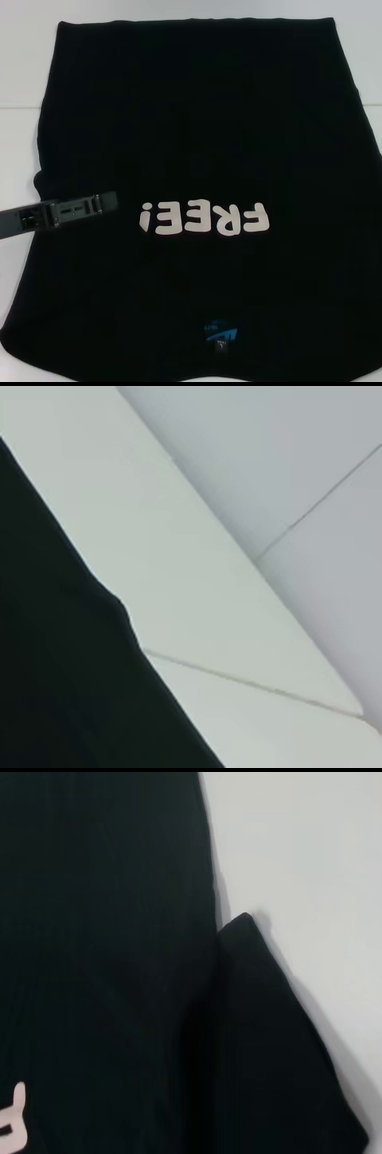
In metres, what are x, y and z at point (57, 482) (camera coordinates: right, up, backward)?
(-0.092, 0.065, -0.787)

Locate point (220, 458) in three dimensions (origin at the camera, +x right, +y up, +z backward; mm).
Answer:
(29, 116, -1136)

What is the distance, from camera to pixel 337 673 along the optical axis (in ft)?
3.39

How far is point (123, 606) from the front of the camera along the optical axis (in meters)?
0.68

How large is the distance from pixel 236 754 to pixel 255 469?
487mm

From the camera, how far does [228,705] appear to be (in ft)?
2.40

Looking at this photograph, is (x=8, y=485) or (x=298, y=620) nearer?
(x=8, y=485)

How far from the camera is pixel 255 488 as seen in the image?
1114 millimetres

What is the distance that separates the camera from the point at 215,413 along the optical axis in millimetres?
1147

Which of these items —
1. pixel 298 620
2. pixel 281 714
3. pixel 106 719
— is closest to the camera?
pixel 106 719

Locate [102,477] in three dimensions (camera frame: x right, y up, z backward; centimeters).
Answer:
(-6.8, 7.8, -89.1)

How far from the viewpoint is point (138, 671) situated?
0.63 meters

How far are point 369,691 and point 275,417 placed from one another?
0.28 metres

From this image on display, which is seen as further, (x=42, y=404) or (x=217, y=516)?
(x=217, y=516)

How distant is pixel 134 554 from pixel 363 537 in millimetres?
309

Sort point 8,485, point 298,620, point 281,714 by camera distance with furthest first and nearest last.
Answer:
point 298,620, point 281,714, point 8,485

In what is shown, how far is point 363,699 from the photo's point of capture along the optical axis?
3.339 ft

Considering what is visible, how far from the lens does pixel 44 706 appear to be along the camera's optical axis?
51.1cm

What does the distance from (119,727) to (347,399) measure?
598 mm

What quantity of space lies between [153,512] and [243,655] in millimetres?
162

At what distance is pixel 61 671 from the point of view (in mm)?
552

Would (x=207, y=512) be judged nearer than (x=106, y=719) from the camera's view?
No

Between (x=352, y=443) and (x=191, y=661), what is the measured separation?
403 mm
